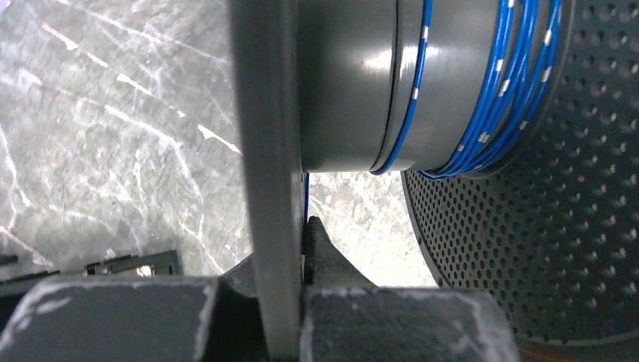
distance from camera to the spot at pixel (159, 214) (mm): 377
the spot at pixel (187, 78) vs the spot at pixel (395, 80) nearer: spot at pixel (395, 80)
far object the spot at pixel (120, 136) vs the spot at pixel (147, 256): spot at pixel (120, 136)
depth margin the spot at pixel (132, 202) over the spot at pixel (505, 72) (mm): 279
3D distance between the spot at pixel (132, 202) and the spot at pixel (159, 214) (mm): 35
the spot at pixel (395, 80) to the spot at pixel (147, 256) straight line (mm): 316
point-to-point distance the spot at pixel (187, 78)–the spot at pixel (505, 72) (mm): 371
